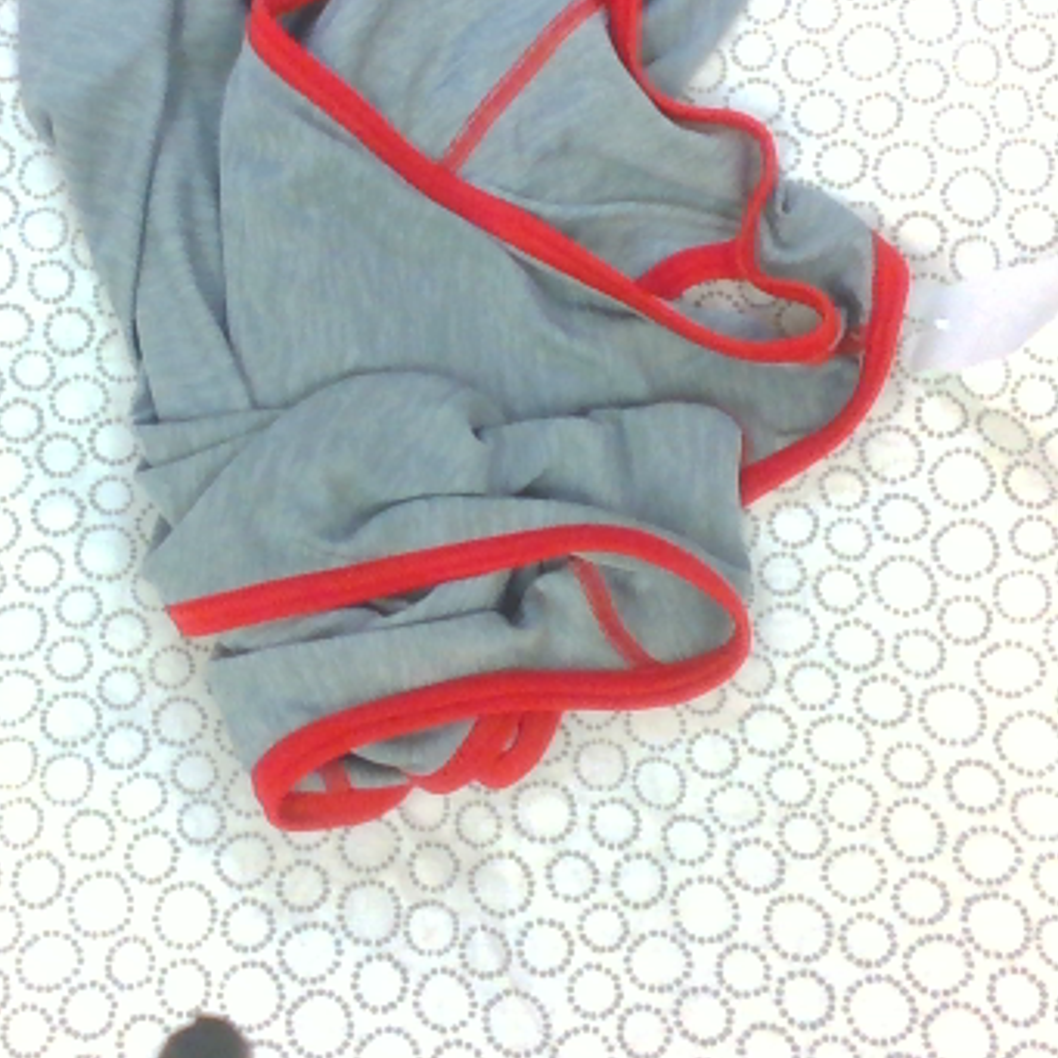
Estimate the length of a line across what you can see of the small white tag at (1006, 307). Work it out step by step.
Physical span ~ 2.2 cm
Opposite edges: (998, 271), (1016, 352)
Span in the image = sqrt((1016 - 998)**2 + (352 - 271)**2) = 83 px
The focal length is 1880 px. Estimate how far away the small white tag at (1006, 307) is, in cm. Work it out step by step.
Distance = focal length * physical span / span in the image = 1880 * 2.2 / 83 = 49.8 cm
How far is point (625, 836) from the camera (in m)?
0.475
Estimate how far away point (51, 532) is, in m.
0.490
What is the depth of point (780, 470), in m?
0.467
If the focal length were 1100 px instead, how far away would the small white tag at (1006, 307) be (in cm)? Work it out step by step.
Distance = focal length * physical span / span in the image = 1100 * 2.2 / 83 = 29.2 cm
